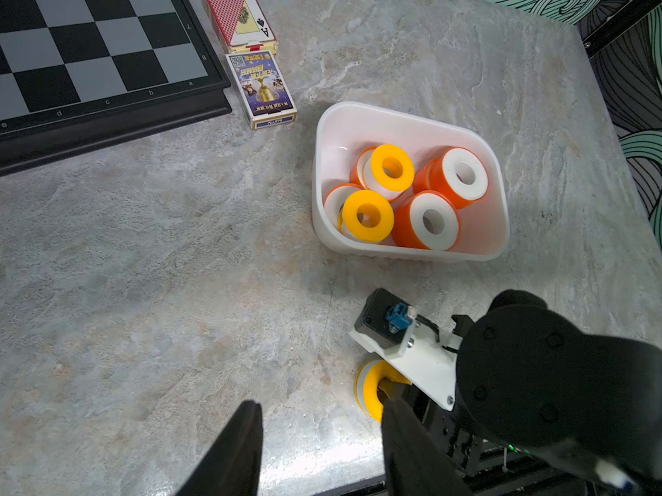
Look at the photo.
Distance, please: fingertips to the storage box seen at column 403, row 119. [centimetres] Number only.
33.7
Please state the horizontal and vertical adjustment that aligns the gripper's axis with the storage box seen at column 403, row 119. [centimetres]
right: 10.0; up: 7.0
